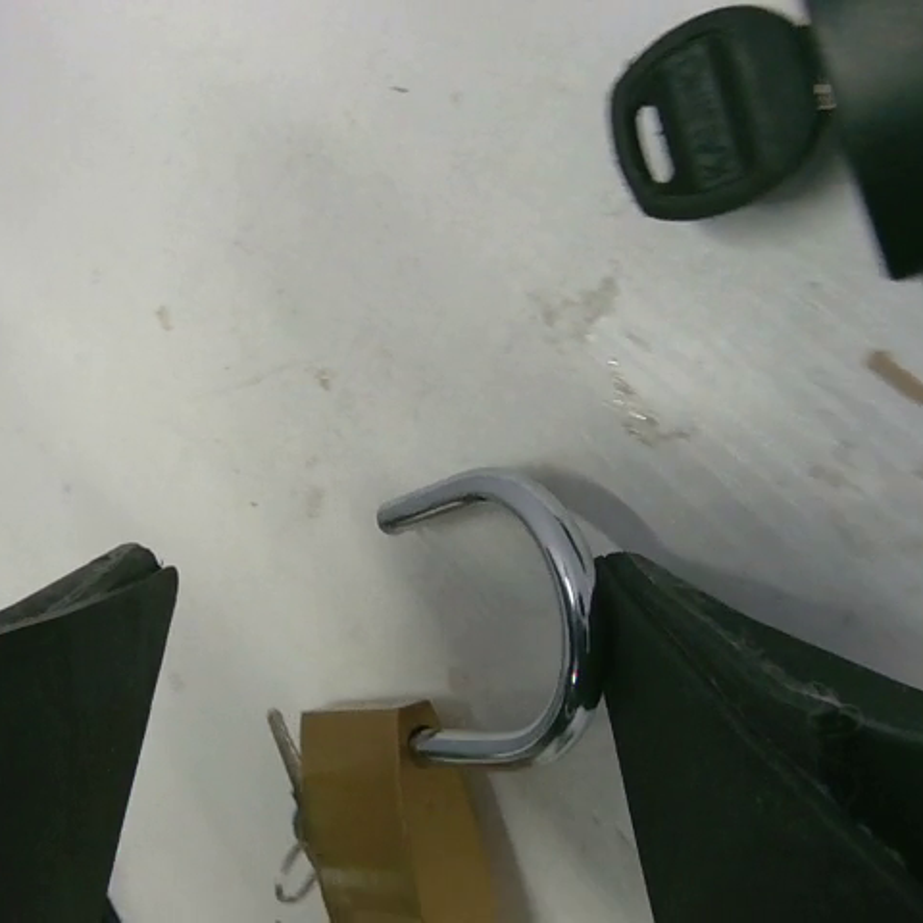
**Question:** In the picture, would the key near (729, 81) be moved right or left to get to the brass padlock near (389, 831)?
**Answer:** left

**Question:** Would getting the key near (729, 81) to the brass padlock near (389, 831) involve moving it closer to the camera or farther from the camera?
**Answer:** farther

